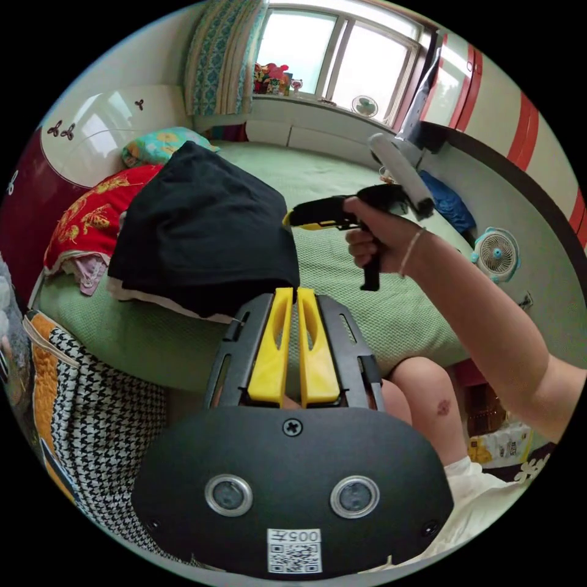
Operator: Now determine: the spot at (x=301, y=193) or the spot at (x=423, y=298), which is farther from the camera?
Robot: spot at (x=301, y=193)
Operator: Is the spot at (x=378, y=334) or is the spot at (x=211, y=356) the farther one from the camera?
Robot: spot at (x=378, y=334)
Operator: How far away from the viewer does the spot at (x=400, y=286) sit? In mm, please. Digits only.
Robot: 383
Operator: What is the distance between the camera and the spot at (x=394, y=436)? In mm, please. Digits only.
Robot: 41
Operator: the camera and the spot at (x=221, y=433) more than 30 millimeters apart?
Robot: Yes
